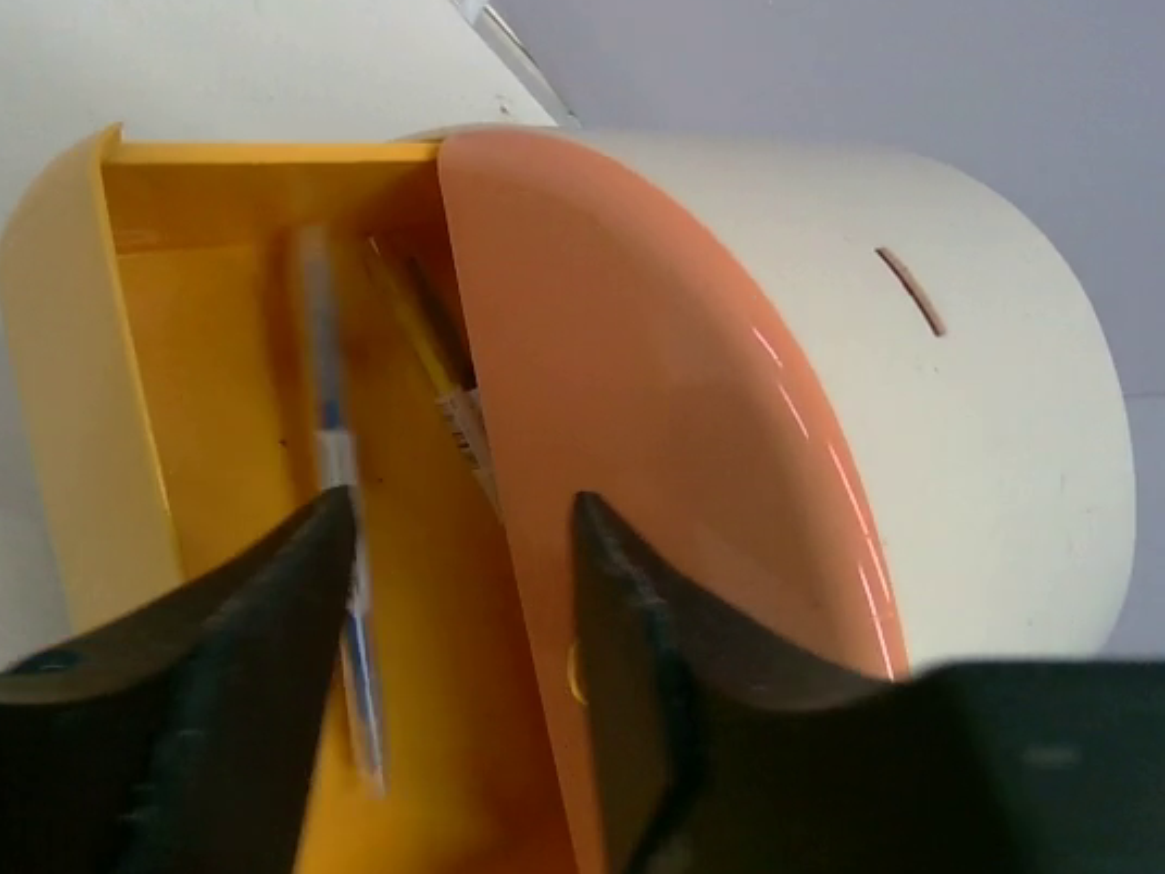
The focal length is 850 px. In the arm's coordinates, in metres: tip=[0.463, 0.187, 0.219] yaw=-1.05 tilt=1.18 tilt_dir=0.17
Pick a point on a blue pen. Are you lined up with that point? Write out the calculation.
Blue pen: at (324, 340)
Going straight down, the gripper lands at: (237, 520)
Gap right in the picture ≈ 0.021 m
Gap up in the picture ≈ 0.051 m
Picture right, in the arm's axes = (cos(yaw), sin(yaw)) = (cos(-1.05), sin(-1.05)) = (0.498, -0.867)
Picture up, in the arm's axes = (-sin(yaw), cos(yaw)) = (0.867, 0.498)
Move = gap right · picture right + gap up · picture up = 0.021 · (0.498, -0.867) + 0.051 · (0.867, 0.498) = (0.055, 0.007) m
Goal = tip + move = (0.463, 0.187) + (0.055, 0.007) = (0.518, 0.194) m
Distance to move = √(0.055² + 0.007²) = 0.055 m
Lined up (within 0.02 m)? 0.055 ≥ 0.02, so no
